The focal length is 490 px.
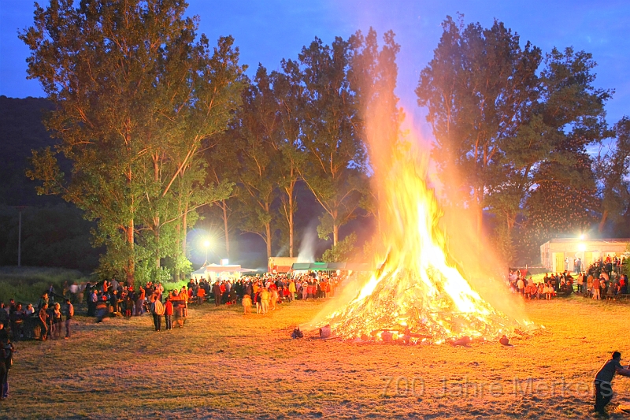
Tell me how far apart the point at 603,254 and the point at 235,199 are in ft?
116

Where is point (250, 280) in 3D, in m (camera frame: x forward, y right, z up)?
(29.81, -3.87, -4.23)

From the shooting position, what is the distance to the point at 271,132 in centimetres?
4809

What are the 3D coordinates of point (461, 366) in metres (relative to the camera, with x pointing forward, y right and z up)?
(11.84, 3.52, -3.76)

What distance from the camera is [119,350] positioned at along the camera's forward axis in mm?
14727

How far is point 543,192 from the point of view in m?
42.9

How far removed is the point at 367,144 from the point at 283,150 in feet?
25.0

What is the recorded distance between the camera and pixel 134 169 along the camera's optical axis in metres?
28.3

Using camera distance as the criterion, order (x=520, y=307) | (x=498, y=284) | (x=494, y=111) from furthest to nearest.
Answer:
(x=494, y=111) > (x=498, y=284) > (x=520, y=307)

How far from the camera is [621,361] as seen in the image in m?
12.0

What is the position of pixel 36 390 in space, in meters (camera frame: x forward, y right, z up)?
(10.42, -5.87, -3.81)

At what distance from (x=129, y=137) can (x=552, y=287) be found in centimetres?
2500

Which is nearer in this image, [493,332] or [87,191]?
[493,332]

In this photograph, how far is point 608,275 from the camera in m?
27.7

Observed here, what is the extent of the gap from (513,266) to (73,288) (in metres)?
34.5

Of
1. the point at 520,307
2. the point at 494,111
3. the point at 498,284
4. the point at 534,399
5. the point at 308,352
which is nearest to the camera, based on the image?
the point at 534,399

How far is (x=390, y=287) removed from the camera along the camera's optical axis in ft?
57.6

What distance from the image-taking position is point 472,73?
4072 centimetres

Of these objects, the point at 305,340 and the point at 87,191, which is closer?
the point at 305,340

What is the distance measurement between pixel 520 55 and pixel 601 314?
1118 inches

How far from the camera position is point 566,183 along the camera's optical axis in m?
41.9

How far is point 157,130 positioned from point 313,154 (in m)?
18.8
